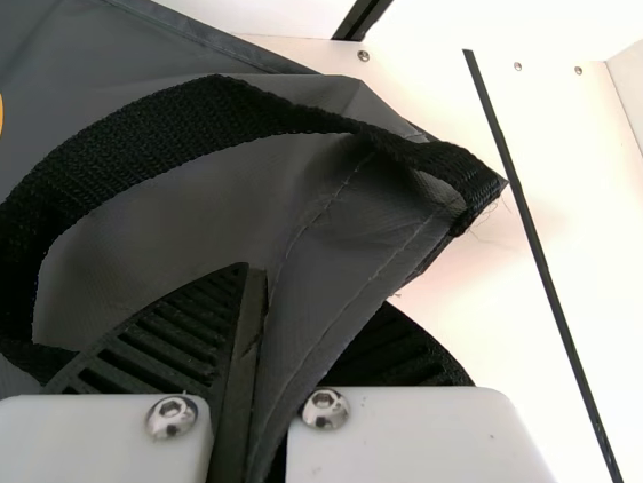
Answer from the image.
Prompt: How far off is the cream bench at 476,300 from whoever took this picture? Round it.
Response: 0.47 m

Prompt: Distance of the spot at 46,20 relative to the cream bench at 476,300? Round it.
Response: 0.45 m

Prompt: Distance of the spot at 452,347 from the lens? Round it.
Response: 0.44 m

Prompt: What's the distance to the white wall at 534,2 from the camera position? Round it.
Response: 0.52 m

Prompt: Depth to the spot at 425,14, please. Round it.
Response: 0.48 m

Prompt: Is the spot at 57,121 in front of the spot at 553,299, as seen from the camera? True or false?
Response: true

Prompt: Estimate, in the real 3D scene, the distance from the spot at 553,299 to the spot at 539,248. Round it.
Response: 0.06 m

